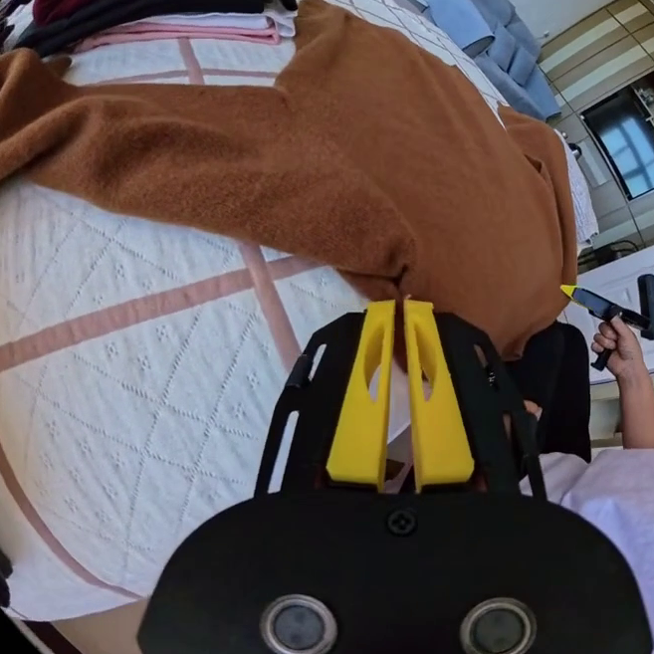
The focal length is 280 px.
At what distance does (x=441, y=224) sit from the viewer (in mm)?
273

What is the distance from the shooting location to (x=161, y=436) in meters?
0.138

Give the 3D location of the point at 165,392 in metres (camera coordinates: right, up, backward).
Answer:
(-0.091, -0.036, -0.144)

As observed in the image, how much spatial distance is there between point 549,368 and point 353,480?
531 mm

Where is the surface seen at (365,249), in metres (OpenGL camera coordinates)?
(0.025, 0.053, -0.184)

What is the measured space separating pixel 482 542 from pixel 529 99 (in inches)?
154.19

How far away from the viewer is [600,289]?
155.1 cm

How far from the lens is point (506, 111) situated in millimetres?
565

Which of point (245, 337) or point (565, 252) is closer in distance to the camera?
point (245, 337)

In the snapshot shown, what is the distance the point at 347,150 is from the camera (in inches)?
8.56

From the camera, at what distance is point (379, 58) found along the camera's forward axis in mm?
312

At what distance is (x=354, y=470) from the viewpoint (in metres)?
0.065

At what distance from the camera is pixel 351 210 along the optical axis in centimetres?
17.9

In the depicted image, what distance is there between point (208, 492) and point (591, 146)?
15.351 ft

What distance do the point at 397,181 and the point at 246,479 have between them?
0.277 meters

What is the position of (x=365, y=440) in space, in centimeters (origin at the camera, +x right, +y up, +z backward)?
(0.9, -3.0, -7.1)

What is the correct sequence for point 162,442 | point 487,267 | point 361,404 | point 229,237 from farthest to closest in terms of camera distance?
point 487,267 > point 229,237 > point 162,442 > point 361,404

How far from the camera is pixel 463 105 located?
37.5 centimetres

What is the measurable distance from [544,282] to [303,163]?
0.446 metres

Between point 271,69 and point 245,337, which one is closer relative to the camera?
point 245,337

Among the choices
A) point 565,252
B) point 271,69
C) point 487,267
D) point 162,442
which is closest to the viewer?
point 162,442

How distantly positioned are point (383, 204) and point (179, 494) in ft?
0.748

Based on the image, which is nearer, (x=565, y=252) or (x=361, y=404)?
(x=361, y=404)
